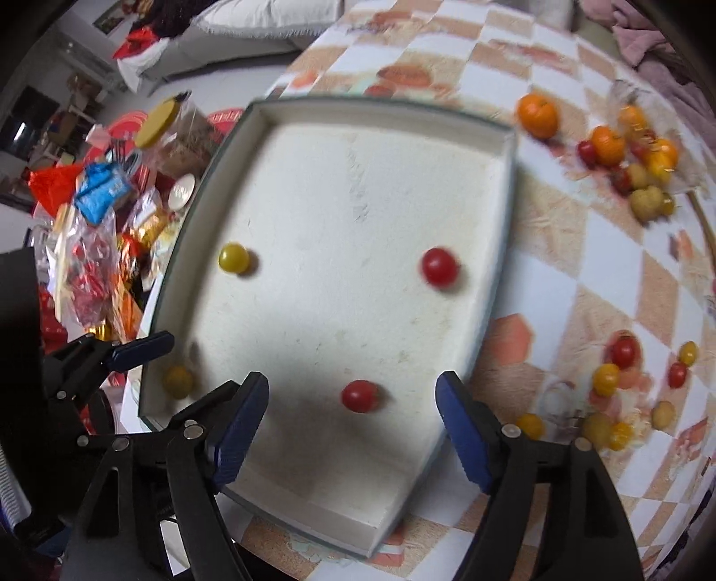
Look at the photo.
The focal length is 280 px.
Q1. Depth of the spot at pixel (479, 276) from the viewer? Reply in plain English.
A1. The camera is separated from the spot at pixel (479, 276) by 15.3 cm.

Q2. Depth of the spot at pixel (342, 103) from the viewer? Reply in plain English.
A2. The camera is separated from the spot at pixel (342, 103) by 16.3 cm.

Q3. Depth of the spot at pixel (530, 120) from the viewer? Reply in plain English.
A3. The camera is separated from the spot at pixel (530, 120) by 13.7 cm.

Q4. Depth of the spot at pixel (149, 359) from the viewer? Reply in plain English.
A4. The camera is separated from the spot at pixel (149, 359) by 15.7 cm.

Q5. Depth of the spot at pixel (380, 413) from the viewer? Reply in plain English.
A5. The camera is separated from the spot at pixel (380, 413) by 15.7 cm.

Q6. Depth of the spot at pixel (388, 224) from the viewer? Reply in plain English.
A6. The camera is separated from the spot at pixel (388, 224) by 16.8 cm.

